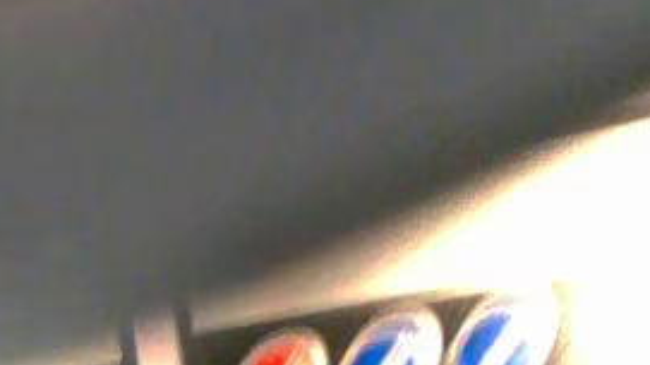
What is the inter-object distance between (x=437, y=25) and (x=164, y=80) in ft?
0.136

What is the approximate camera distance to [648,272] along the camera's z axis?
10.3cm

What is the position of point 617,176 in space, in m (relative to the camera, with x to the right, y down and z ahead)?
(0.037, -0.001, 0.103)

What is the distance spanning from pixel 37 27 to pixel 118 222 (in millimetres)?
33

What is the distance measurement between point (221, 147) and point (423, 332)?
38mm

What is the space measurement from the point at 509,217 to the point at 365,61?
0.032m

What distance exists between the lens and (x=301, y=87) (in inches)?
4.54

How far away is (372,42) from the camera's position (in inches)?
4.60

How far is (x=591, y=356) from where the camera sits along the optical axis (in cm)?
10.3

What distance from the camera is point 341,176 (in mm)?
111

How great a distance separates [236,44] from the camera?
0.115 metres

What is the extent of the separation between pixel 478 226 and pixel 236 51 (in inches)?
1.70

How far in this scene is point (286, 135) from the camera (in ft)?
0.373

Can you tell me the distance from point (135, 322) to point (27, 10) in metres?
0.050

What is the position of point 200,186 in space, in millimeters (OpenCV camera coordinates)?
(-18, 0, 111)

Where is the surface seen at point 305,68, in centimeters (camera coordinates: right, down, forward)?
(-0.3, -1.7, 11.6)

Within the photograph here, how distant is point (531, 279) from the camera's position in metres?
0.102

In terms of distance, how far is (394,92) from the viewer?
11.6cm
